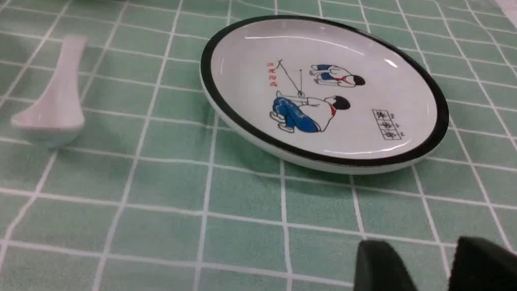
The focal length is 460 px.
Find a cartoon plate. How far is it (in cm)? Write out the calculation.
Pixel: (324, 92)
Opposite edges: (200, 64), (447, 126)
Apparent size = √((447 - 200)² + (126 - 64)²) = 255 px
Real size ≈ 18.6 cm
Distance from the camera = focal length · real size / apparent size = 460 · 18.6 / 255 = 33.6 cm
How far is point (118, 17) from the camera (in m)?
0.411
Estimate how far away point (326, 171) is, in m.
0.295
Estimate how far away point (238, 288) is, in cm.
24.0
